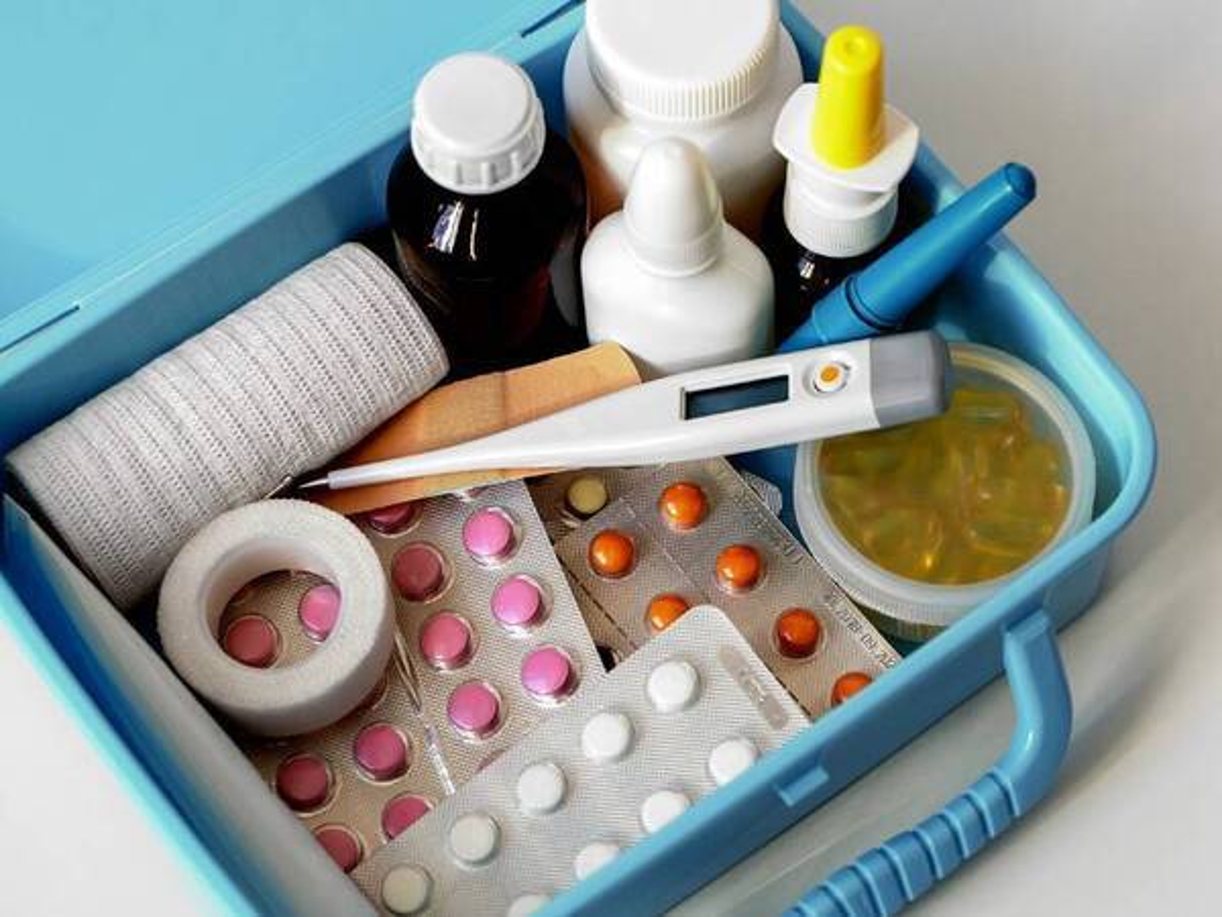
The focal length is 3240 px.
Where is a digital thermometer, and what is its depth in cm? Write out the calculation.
Location: (705, 412)
Edge pixels: (302, 486), (943, 369)
Size in the image = √((943 − 302)² + (486 − 369)²) = 652 px
True size ≈ 12.9 cm
Depth = focal length × true size ÷ size in the image = 3240 × 12.9 ÷ 652 = 64.1 cm
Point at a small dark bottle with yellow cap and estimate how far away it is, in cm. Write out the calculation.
Location: (838, 178)
Edge pixels: (785, 337), (870, 31)
Size in the image = √((870 − 785)² + (337 − 31)²) = 318 px
True size ≈ 6.2 cm
Depth = focal length × true size ÷ size in the image = 3240 × 6.2 ÷ 318 = 63.2 cm
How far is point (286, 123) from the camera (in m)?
0.696
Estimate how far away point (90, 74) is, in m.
0.695
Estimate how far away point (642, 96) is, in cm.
64.5
